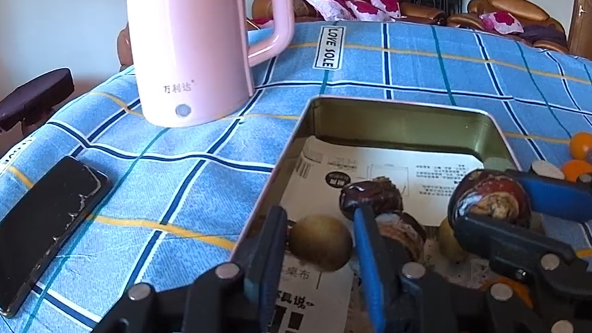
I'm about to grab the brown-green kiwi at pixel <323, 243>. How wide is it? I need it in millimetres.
27

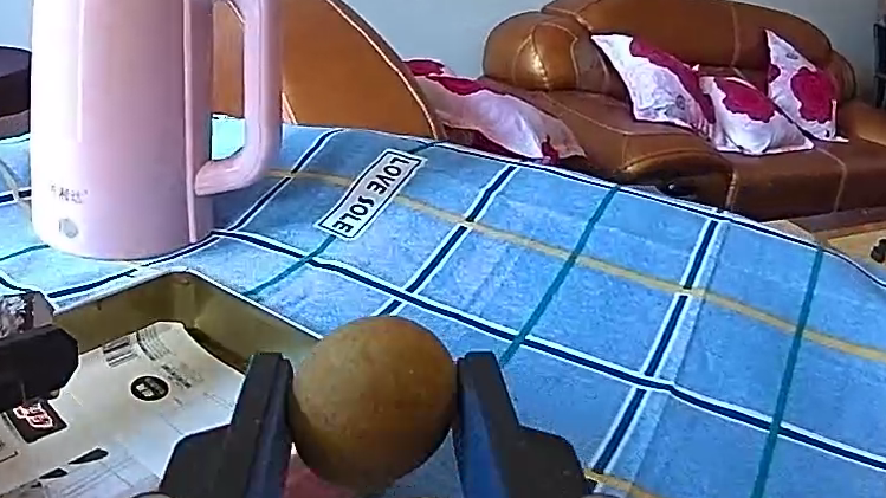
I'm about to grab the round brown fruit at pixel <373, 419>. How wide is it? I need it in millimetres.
28

